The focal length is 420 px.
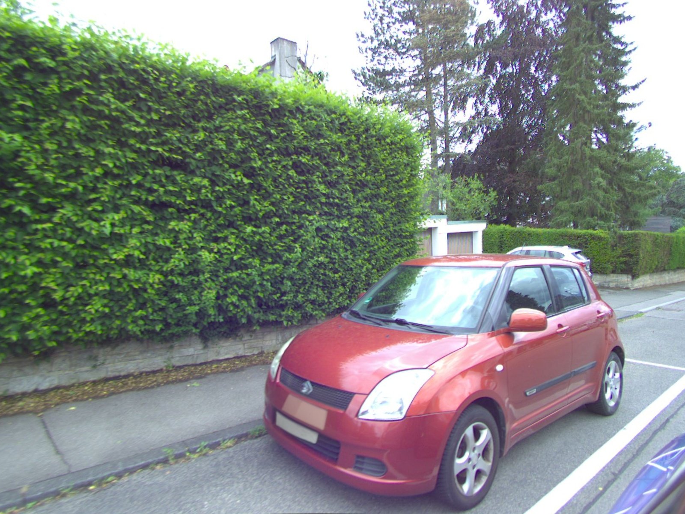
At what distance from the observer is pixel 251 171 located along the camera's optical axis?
197 inches

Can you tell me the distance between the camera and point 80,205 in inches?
152

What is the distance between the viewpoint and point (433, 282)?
4.57m

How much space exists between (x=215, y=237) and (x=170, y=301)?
2.77 ft

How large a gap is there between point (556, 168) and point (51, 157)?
20.5 metres

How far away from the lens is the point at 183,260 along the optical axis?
14.7 ft

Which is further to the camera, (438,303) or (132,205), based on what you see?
(438,303)

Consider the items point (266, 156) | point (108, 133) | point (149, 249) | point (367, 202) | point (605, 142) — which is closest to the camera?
point (108, 133)

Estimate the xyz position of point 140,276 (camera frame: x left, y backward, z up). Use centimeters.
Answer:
(202, -415, -18)

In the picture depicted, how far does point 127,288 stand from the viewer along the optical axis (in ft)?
13.5

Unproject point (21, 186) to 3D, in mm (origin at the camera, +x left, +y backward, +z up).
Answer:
(2728, -3466, 572)

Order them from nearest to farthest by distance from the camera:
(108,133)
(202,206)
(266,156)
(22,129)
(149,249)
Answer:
(22,129), (108,133), (149,249), (202,206), (266,156)

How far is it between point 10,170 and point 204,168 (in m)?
1.73

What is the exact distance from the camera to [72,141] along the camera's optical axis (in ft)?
12.1

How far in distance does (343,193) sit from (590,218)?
671 inches

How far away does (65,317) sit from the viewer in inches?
149

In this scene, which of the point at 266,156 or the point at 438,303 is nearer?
the point at 438,303

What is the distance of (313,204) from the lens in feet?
18.6

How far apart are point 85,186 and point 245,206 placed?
5.55 feet

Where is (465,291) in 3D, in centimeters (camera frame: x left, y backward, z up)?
(-122, -434, -34)

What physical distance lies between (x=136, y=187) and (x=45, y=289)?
1.23m

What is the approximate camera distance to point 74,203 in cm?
379

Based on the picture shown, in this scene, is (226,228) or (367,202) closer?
(226,228)
